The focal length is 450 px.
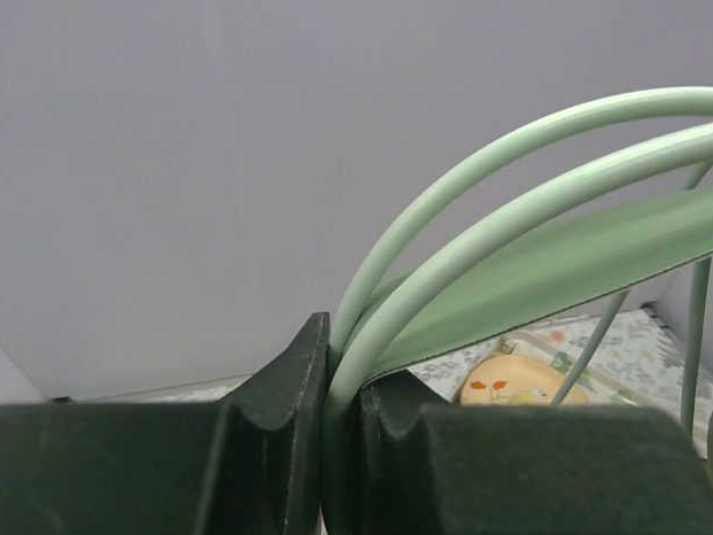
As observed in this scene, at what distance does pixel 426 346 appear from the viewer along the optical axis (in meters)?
0.094

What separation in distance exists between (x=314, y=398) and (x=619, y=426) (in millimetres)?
56

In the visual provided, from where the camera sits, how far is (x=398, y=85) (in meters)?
0.544

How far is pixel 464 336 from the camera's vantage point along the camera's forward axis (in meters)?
0.093

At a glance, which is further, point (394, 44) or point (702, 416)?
point (702, 416)

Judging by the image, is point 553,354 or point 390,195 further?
point 553,354

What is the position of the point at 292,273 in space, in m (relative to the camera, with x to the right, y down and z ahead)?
(-0.099, 0.010, 0.692)

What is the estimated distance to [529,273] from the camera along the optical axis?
97 millimetres

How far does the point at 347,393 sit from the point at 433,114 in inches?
21.44

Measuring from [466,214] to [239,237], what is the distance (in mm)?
345

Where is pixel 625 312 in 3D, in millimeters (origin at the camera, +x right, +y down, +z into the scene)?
(551, 93, 930)

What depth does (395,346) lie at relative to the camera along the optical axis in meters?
0.095

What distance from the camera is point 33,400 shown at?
0.707 meters

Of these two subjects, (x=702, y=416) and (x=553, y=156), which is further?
(x=702, y=416)

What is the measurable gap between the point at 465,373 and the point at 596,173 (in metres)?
0.772

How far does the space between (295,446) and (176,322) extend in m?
0.697

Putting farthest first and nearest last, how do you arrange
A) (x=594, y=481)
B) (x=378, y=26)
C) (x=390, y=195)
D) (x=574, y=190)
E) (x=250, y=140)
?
1. (x=390, y=195)
2. (x=250, y=140)
3. (x=378, y=26)
4. (x=574, y=190)
5. (x=594, y=481)

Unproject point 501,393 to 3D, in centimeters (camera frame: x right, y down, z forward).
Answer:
(24.4, 21.2, 76.2)

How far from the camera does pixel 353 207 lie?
0.639 meters

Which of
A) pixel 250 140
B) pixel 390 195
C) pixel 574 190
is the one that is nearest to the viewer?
pixel 574 190

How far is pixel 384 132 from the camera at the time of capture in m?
0.578

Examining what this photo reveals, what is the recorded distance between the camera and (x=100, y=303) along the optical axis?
2.107 ft
